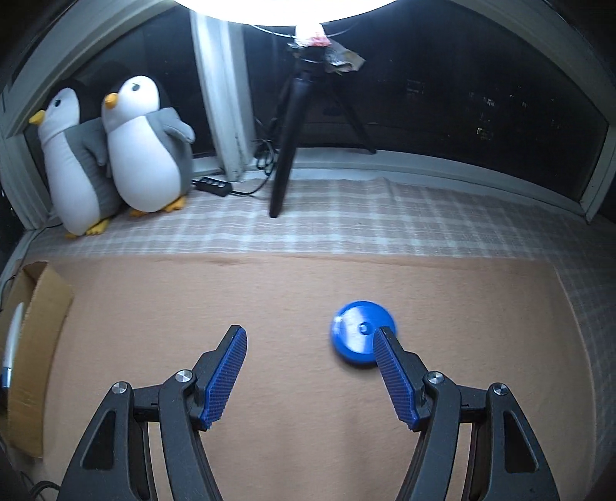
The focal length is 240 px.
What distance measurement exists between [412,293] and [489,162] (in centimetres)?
35.5

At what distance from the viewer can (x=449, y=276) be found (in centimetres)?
21.2

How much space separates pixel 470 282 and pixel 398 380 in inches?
7.40

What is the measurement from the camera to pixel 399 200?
29.3cm

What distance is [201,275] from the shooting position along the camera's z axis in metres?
0.224

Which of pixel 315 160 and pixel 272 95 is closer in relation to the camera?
pixel 272 95

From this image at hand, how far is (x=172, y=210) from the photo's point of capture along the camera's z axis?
0.301 metres

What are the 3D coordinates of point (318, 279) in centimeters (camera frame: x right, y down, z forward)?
(0.8, 1.1, 21.7)

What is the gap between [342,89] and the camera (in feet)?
0.881

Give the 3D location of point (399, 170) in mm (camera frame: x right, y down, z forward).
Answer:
(141, -152, 333)

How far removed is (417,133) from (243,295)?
1.157ft

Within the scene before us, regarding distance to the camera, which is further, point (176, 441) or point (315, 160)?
point (315, 160)

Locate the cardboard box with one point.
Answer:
[36,346]

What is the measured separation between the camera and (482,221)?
0.890 ft

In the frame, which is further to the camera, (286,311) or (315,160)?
(315,160)

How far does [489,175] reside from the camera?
32.8 cm

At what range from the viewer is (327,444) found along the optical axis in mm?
130

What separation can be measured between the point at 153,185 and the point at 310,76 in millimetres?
237

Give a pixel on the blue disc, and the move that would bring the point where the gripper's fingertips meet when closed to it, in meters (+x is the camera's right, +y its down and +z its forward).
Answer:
(357,335), offset (0.034, 0.014, 0.038)
